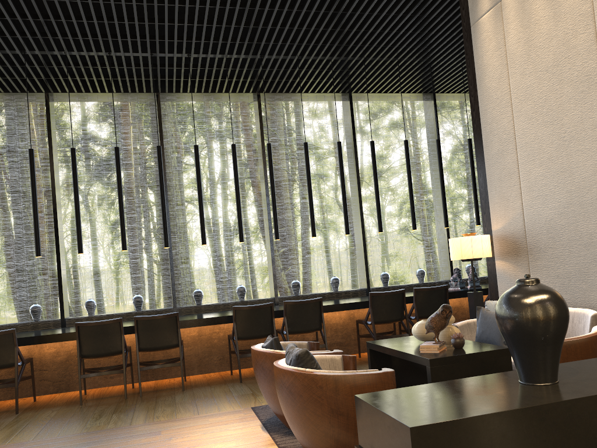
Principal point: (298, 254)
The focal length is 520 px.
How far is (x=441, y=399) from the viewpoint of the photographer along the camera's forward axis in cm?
220

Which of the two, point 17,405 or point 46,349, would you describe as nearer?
point 17,405

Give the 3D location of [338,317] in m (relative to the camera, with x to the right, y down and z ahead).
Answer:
(0.52, 0.83, 6.77)

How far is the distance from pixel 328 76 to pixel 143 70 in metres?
2.62

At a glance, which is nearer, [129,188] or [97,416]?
[97,416]

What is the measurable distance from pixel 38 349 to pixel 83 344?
3.10ft

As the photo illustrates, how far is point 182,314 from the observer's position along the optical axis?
7521 millimetres

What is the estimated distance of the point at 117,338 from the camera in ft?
17.7

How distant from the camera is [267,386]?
3.64 metres

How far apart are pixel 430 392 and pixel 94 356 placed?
4.08 metres

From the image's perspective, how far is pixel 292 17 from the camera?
5.68 m

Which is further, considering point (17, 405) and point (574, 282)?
point (17, 405)

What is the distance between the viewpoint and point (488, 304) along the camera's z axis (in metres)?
4.40

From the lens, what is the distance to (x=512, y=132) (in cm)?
460

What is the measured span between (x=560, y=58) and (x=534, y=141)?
67 cm

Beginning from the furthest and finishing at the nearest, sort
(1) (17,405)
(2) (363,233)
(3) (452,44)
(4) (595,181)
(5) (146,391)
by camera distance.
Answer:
(2) (363,233)
(3) (452,44)
(5) (146,391)
(1) (17,405)
(4) (595,181)

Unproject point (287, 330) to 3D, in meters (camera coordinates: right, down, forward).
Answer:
(-0.13, 0.85, 5.80)

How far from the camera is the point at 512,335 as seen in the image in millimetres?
2304

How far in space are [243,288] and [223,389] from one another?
8.72ft

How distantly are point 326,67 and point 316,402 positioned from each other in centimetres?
559

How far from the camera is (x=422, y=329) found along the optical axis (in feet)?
12.3

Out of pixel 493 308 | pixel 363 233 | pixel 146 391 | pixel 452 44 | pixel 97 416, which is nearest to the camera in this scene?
pixel 493 308

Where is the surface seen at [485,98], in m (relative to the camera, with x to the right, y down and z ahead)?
(1.79, -1.49, 4.94)
